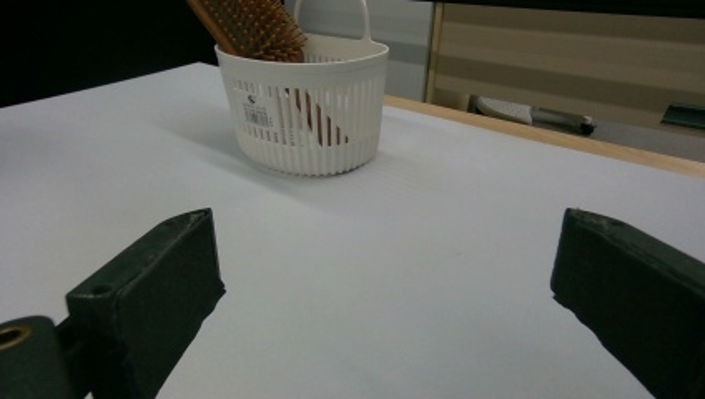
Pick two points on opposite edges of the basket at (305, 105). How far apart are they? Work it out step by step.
True span ≈ 14.0 cm
Edges: (235, 124), (384, 75)
Apparent span = √((384 − 235)² + (124 − 75)²) = 157 px
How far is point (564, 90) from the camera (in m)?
1.274
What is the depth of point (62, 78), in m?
0.871
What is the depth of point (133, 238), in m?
0.257
